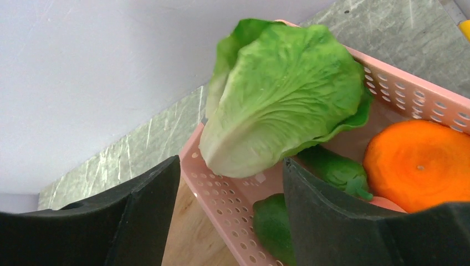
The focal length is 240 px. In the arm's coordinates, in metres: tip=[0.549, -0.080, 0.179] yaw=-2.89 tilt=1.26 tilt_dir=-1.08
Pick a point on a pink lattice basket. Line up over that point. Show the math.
Pink lattice basket: pixel (410, 99)
Spot straight below the gripper: (318, 183)
Offset right in the image: about 0.098 m
Offset up in the image: about 0.060 m
Image right, in the arm's axes = (cos(yaw), sin(yaw)) = (cos(-2.89), sin(-2.89)) = (-0.969, -0.249)
Image up, in the arm's axes = (-sin(yaw), cos(yaw)) = (0.249, -0.969)
Move = offset right * image right + offset up * image up = 0.098 * (-0.969, -0.249) + 0.060 * (0.249, -0.969) = (-0.080, -0.083) m
Goal = tip + move = (0.549, -0.080) + (-0.080, -0.083) = (0.469, -0.163) m
Distance to move = sqrt((-0.080)^2 + (-0.083)^2) = 0.115 m
Lined up to begin with (within 0.02 m)? 0.115 >= 0.02, so no
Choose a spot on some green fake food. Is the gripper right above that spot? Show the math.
Green fake food: pixel (289, 97)
Spot straight below the gripper: (318, 183)
Offset right in the image: about 0.022 m (as if seen from straight overhead; perspective puts the point's pixel left of the landing spot)
Offset up in the image: about 0.055 m
Image right, in the arm's axes = (cos(yaw), sin(yaw)) = (cos(-2.89), sin(-2.89)) = (-0.969, -0.249)
Image up, in the arm's axes = (-sin(yaw), cos(yaw)) = (0.249, -0.969)
Move = offset right * image right + offset up * image up = 0.022 * (-0.969, -0.249) + 0.055 * (0.249, -0.969) = (-0.008, -0.059) m
Goal = tip + move = (0.549, -0.080) + (-0.008, -0.059) = (0.541, -0.139) m
Distance to move = sqrt((-0.008)^2 + (-0.059)^2) = 0.060 m
Lined up (within 0.02 m)? 0.060 >= 0.02, so no
